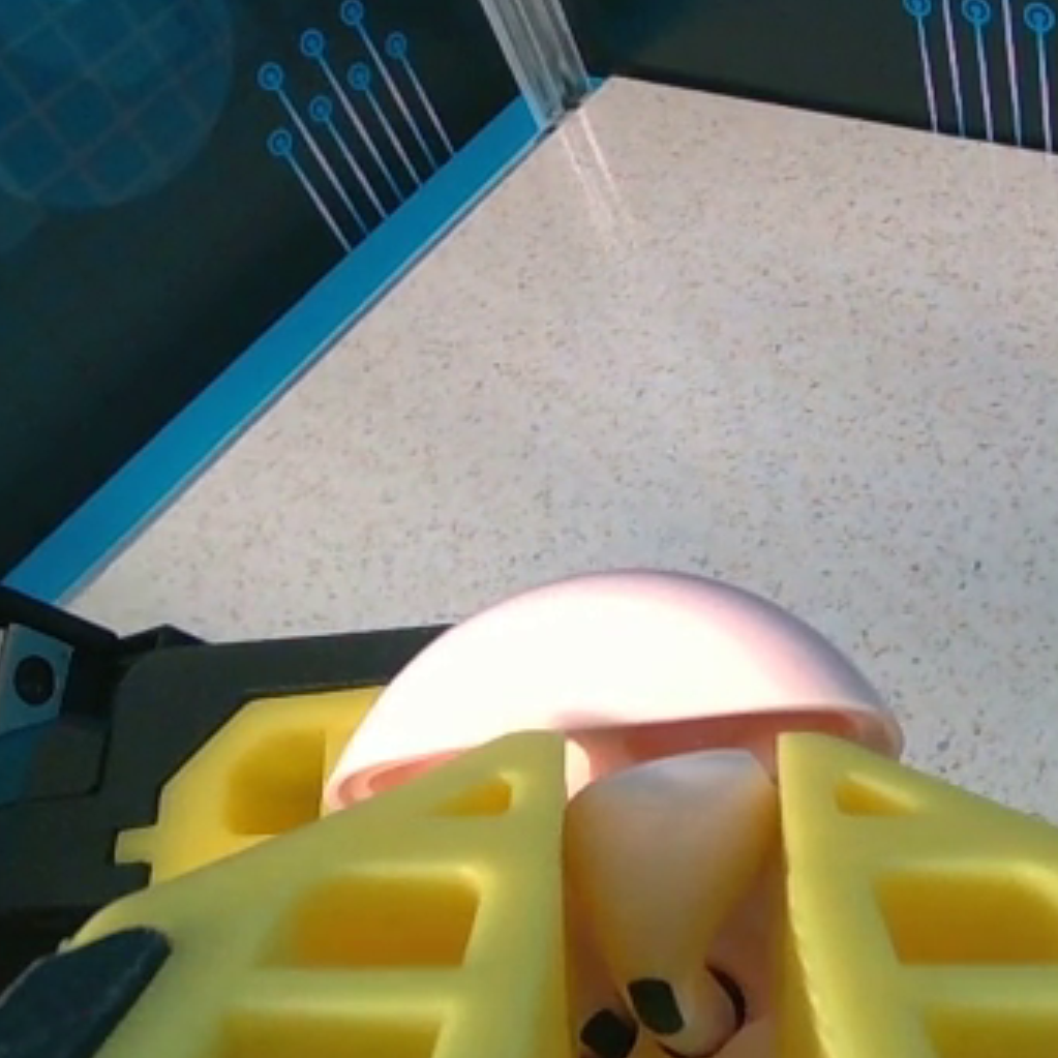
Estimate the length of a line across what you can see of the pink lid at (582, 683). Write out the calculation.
Physical size ≈ 3.8 cm
Edges: (372, 708), (837, 654)
Size in pixels = √((837 − 372)² + (708 − 654)²) = 468 px
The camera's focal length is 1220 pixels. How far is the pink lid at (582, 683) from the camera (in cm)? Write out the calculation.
Distance = focal length × physical size ÷ size in pixels = 1220 × 3.8 ÷ 468 = 9.9 cm
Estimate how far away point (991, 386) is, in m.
0.59
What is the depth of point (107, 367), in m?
0.74
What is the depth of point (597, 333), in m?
0.70
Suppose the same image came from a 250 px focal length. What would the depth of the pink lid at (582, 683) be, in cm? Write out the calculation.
Distance = focal length × physical size ÷ size in pixels = 250 × 3.8 ÷ 468 = 2.0 cm
